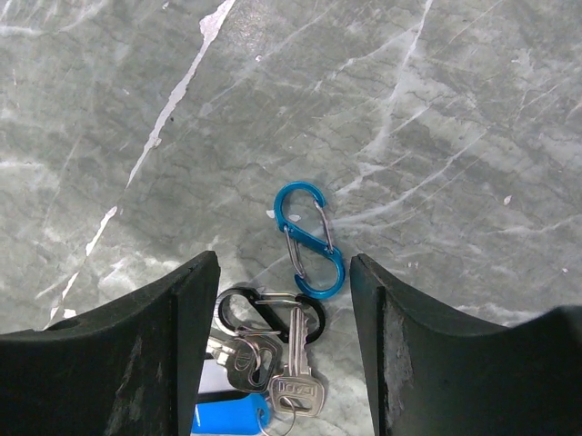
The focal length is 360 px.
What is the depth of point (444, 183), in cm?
14.7
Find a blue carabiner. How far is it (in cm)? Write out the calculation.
Pixel: (296, 235)
Edges: (291, 182), (328, 297)
Apparent size = √((328 - 291)² + (297 - 182)²) = 121 px
True size ≈ 5.2 cm
Distance = focal length · true size / apparent size = 360 · 5.2 / 121 = 15.5 cm
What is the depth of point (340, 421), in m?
0.159
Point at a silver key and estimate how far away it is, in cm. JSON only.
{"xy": [296, 386], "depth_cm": 16.1}
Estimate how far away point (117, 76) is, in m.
0.174
